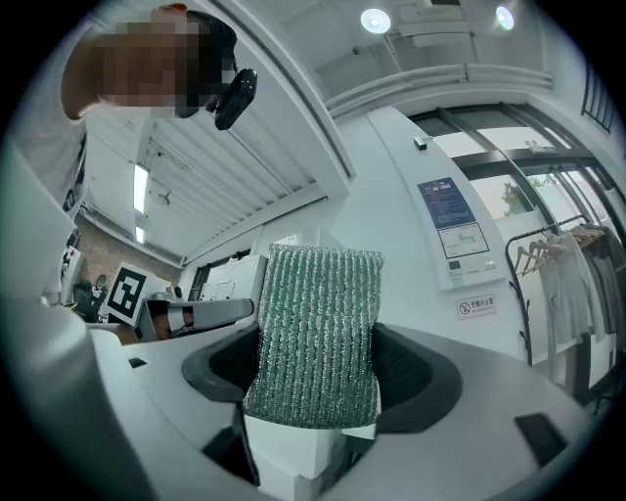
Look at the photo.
<question>Tell me how far it is between the point at (436,189) and the point at (230,137). Use millimeters.</question>
<answer>About 2064 millimetres.</answer>
<question>The point at (264,151): less than 2000 millimetres from camera? Return a boolean.</question>
<answer>True</answer>
<question>Compute the norm of the vector from the point at (264,151) to the point at (292,124). Use millimeters.</question>
<answer>They're about 630 millimetres apart.</answer>
<question>Quick one: the point at (230,137) nearer the lens than the point at (292,124)? Return a boolean.</question>
<answer>False</answer>
<question>Compute the depth of the point at (436,189) in camera coordinates. Use millimeters.</question>
<answer>Looks like 933 millimetres.</answer>
